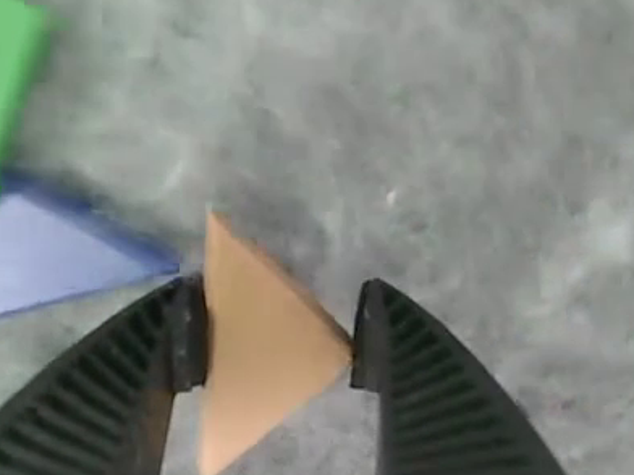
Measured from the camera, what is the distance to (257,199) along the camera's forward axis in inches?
5.21

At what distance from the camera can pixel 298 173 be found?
0.431ft

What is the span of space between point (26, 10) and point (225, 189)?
0.045 m

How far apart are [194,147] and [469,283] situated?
2.29 inches

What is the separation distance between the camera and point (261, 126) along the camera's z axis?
128 mm

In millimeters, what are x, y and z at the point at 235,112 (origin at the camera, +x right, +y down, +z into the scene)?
(-14, -22, 126)

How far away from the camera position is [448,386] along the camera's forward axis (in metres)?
0.103

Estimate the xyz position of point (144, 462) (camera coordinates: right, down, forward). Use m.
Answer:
(-0.023, 0.029, 0.098)

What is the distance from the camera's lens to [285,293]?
120 millimetres

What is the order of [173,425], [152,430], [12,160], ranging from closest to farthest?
[152,430]
[12,160]
[173,425]

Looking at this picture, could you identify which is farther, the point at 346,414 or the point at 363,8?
the point at 346,414

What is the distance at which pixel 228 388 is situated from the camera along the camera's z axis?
12.6 cm

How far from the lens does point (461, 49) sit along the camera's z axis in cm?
12.7

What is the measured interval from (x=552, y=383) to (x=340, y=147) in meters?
0.066

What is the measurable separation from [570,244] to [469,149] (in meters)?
0.028

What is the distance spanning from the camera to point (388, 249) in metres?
0.139

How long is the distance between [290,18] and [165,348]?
58 millimetres

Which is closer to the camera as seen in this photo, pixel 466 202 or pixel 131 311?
pixel 131 311

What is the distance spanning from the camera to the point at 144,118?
0.408 feet

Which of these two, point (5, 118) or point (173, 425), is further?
point (173, 425)

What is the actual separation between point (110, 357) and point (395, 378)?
40 millimetres

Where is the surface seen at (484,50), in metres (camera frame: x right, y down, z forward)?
(0.029, -0.032, 0.128)

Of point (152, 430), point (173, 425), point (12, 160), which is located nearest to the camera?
point (152, 430)
